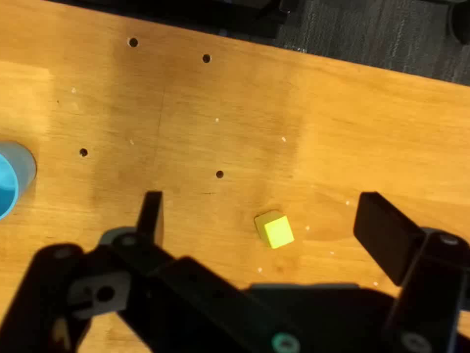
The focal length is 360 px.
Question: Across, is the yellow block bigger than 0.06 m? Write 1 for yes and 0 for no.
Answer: 0

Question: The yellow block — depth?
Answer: 0.430 m from the camera.

